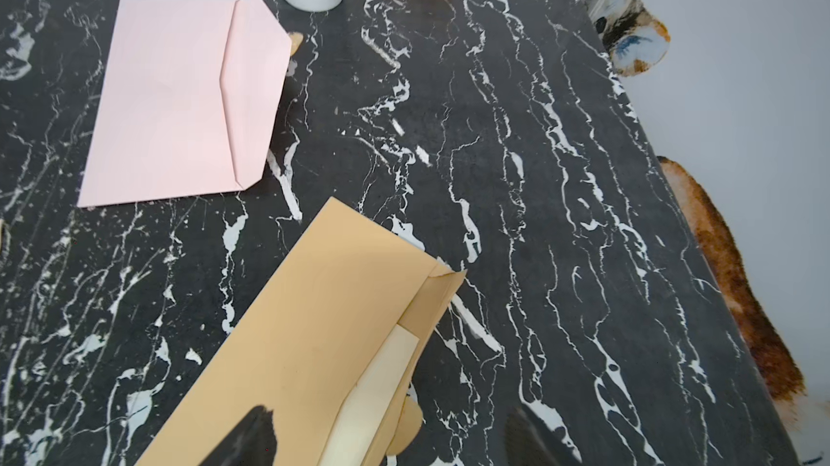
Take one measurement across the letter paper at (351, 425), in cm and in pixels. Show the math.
True size ≈ 2.4 cm
Edges: (337, 418), (375, 436)
Size in pixels = √((375 − 337)² + (436 − 418)²) = 42 px
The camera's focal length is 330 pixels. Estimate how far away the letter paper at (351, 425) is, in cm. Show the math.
Depth = focal length × true size ÷ size in pixels = 330 × 2.4 ÷ 42 = 18.9 cm
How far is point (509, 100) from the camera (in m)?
0.327
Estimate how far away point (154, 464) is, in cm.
17.7
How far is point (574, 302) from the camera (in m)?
0.248
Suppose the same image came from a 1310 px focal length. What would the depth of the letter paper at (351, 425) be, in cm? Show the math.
Depth = focal length × true size ÷ size in pixels = 1310 × 2.4 ÷ 42 = 74.9 cm
